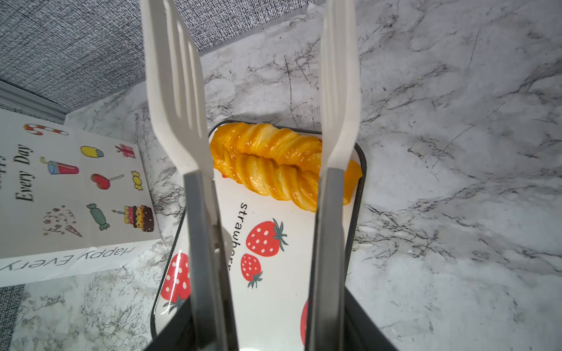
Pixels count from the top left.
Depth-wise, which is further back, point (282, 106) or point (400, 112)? point (282, 106)
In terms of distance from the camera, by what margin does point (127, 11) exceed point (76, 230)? 13.6 centimetres
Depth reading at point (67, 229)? 25.0 centimetres
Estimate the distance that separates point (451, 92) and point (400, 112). 5.9 centimetres
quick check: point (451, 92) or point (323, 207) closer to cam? point (323, 207)
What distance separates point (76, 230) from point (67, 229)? 0.9 centimetres
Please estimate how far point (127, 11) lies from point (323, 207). 54.4 centimetres
